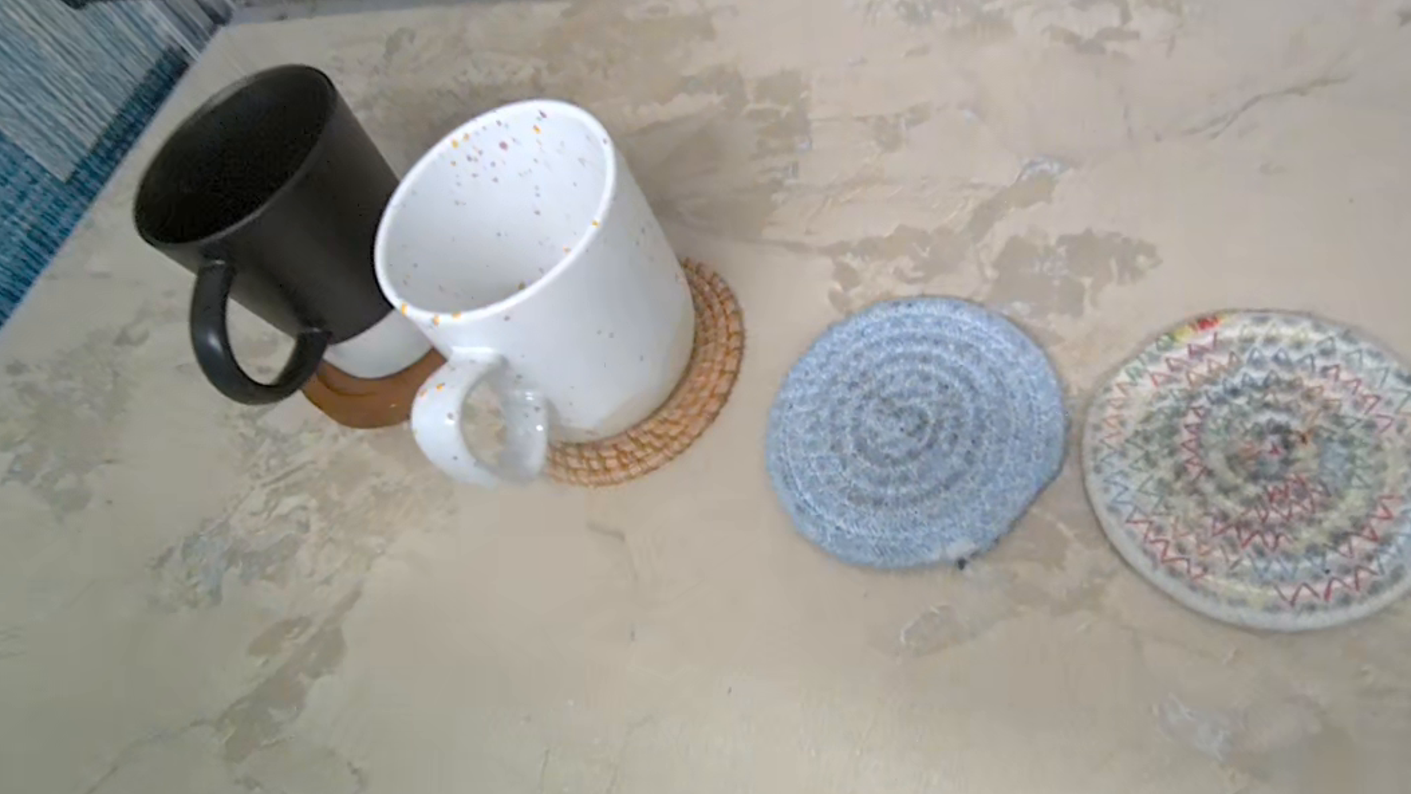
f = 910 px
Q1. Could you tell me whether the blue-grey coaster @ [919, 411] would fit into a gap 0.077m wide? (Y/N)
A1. N.

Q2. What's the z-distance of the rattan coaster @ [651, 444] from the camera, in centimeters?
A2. Approximately 36.1cm.

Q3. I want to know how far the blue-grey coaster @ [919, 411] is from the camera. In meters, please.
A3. Approximately 0.331m.

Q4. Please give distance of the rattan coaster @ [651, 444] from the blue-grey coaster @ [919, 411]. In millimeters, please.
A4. Approximately 107mm.

